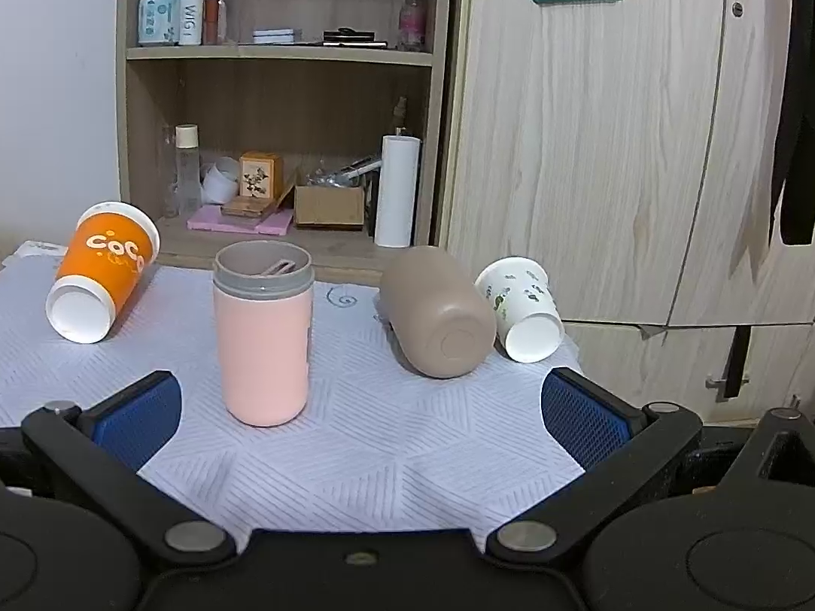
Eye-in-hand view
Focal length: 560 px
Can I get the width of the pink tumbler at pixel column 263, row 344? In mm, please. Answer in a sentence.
To grasp the pink tumbler at pixel column 263, row 344, the gripper must open about 58 mm.
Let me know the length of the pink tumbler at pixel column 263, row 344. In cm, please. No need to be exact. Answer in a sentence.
In real life, the pink tumbler at pixel column 263, row 344 is about 12 cm long.
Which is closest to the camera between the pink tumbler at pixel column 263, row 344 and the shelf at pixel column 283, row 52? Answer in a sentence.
Out of the pink tumbler at pixel column 263, row 344 and the shelf at pixel column 283, row 52, closest to the camera is the pink tumbler.
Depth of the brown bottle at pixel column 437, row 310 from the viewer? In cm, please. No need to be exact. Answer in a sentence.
The camera sees the brown bottle at pixel column 437, row 310 at a depth of 40 cm.
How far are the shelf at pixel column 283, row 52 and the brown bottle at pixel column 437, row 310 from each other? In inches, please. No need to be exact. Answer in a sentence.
As the crow flies, the shelf at pixel column 283, row 52 to the brown bottle at pixel column 437, row 310 is 20 in.
